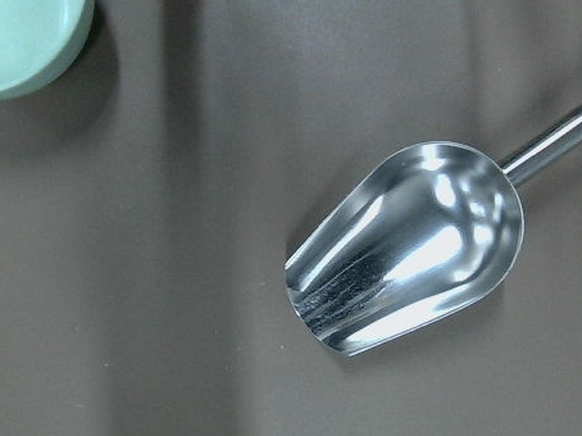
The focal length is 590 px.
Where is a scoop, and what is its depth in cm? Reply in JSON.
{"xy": [413, 250], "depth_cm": 36.0}
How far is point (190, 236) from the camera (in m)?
0.38
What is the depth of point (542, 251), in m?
0.38
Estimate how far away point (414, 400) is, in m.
0.38
